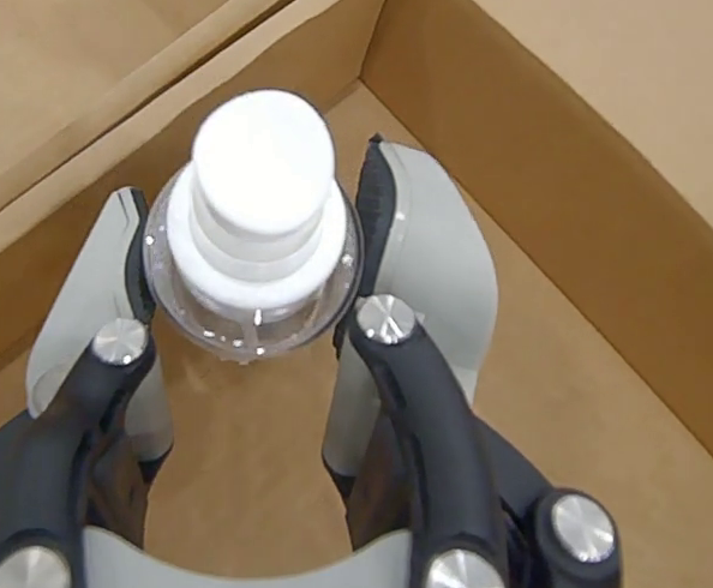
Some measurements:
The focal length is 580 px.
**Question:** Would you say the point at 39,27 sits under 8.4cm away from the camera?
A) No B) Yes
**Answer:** A)

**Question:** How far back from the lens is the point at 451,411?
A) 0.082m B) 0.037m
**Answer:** A)

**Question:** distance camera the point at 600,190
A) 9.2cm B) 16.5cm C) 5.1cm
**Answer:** B)

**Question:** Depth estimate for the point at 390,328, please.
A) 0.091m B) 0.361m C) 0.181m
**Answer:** A)

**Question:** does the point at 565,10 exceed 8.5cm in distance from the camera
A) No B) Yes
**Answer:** B)

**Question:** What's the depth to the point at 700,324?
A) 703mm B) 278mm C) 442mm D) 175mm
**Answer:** D)

